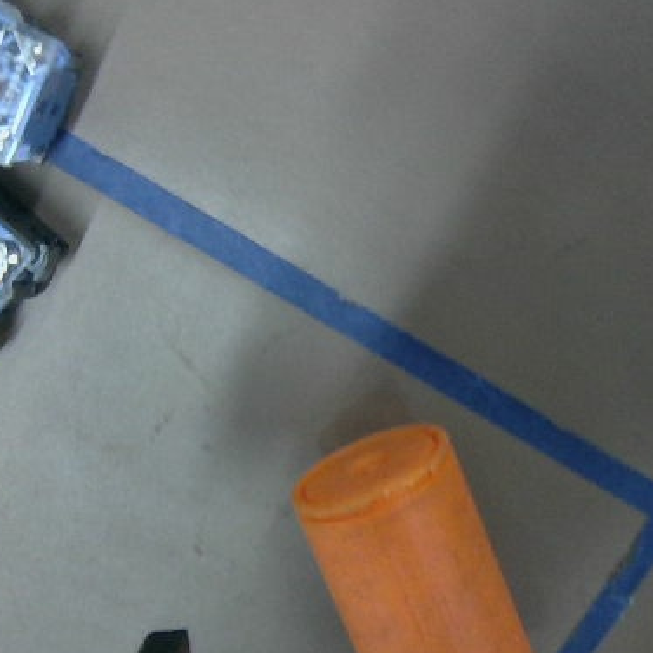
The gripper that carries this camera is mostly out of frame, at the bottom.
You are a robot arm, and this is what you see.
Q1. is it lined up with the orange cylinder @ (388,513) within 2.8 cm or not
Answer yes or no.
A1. yes

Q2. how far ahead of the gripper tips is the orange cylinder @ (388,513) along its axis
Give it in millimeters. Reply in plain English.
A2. Counting only the direction the gripper points, the orange cylinder @ (388,513) is ahead of the jaw tips by 42 mm.

